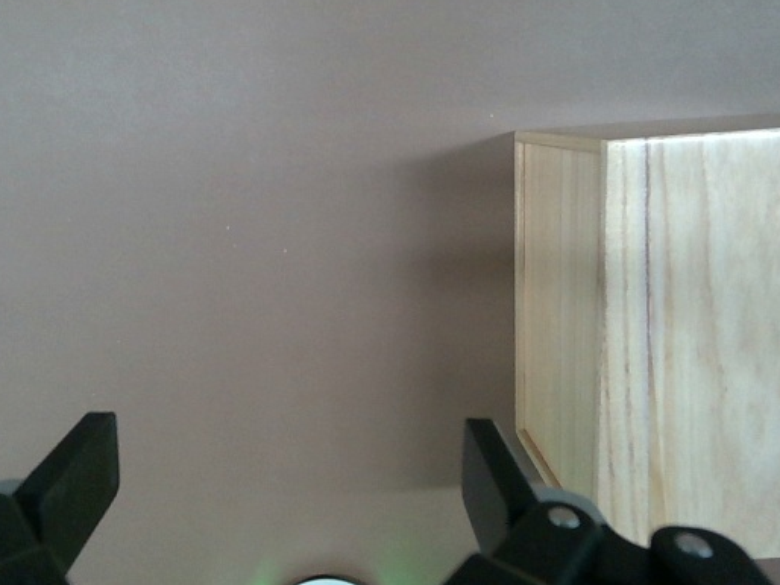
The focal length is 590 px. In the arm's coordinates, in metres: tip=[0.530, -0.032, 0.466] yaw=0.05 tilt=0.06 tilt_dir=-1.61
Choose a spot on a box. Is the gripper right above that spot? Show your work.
Box: at (686, 345)
Going straight down, the gripper lands at: (321, 221)
Offset right in the image ≈ 0.276 m
Offset up in the image ≈ -0.070 m
Image right, in the arm's axes = (cos(yaw), sin(yaw)) = (cos(0.05), sin(0.05)) = (0.999, 0.050)
Image up, in the arm's axes = (-sin(yaw), cos(yaw)) = (-0.050, 0.999)
Move = offset right · image right + offset up · image up = 0.276 · (0.999, 0.050) + (-0.070) · (-0.050, 0.999) = (0.279, -0.056) m
Goal = tip + move = (0.530, -0.032) + (0.279, -0.056) = (0.809, -0.088) m
Length of the move = √(0.279² + (-0.056)²) = 0.285 m
Lined up (within 0.02 m)? 0.285 ≥ 0.02, so no
